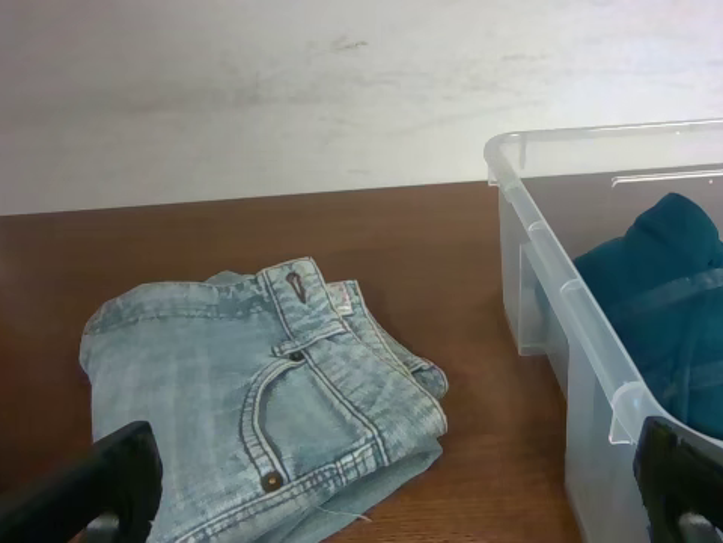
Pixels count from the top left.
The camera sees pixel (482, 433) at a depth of 29.6cm.
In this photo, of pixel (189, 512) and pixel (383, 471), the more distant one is pixel (383, 471).
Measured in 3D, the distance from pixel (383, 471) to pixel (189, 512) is 9.5cm.
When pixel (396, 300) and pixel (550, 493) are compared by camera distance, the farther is pixel (396, 300).
